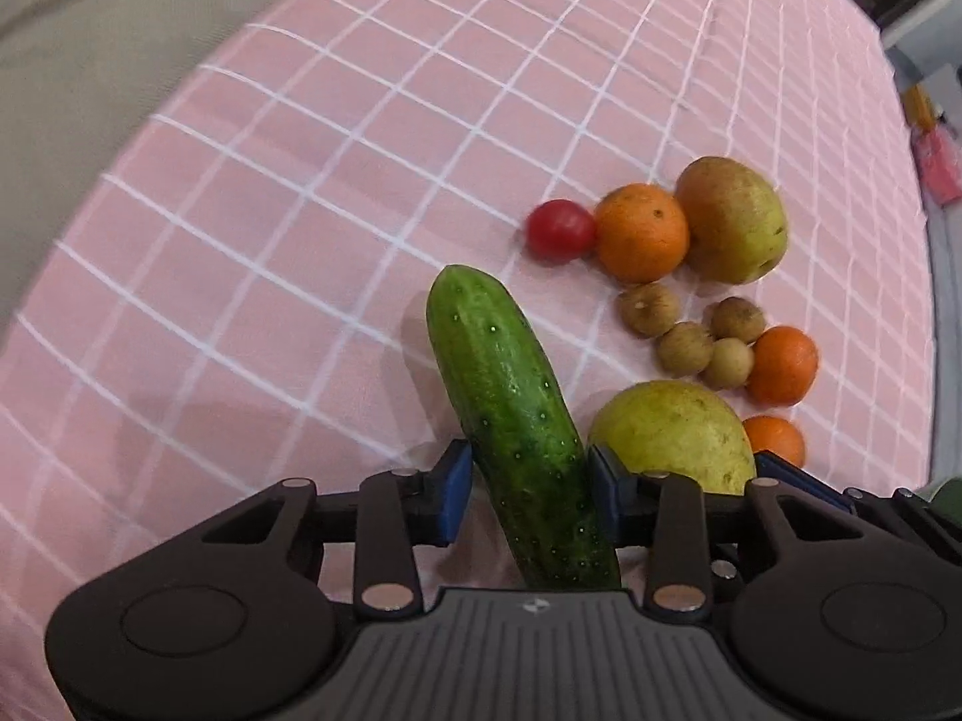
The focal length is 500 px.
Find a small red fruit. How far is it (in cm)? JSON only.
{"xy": [560, 228], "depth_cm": 21.3}
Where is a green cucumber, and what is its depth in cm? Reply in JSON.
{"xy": [504, 393], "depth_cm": 14.4}
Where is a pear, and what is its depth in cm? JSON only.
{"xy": [737, 222], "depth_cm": 21.6}
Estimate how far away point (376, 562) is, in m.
0.069
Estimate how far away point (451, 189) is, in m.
0.222
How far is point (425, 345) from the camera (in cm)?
19.9
